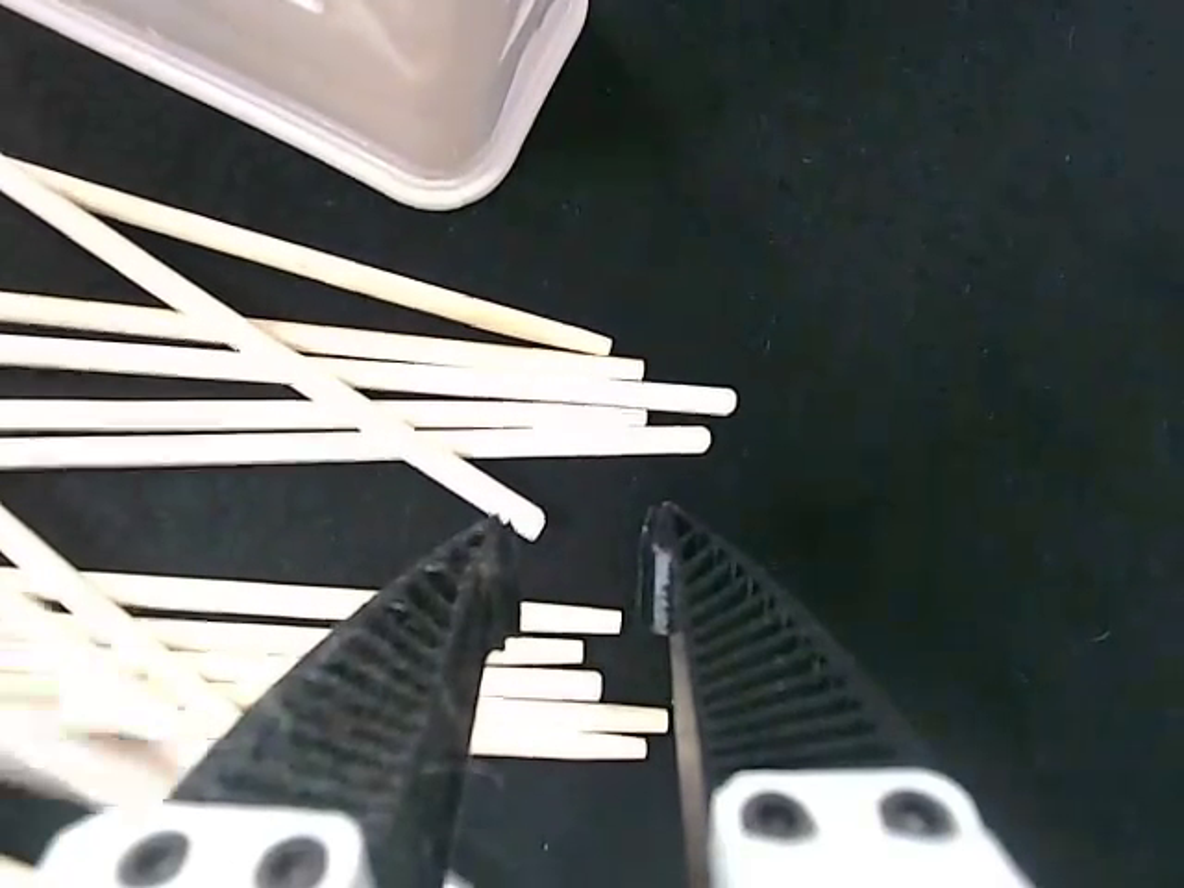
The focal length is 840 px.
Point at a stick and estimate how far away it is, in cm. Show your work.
Location: (256, 248)
Opposite edges: (44, 184), (607, 352)
Size in pixels = √((607 − 44)² + (352 − 184)²) = 588 px
True size ≈ 11.9 cm
Depth = focal length × true size / size in pixels = 840 × 11.9 / 588 = 17.0 cm
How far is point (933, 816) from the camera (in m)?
0.08
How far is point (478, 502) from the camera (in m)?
0.17
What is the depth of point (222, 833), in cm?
7.4
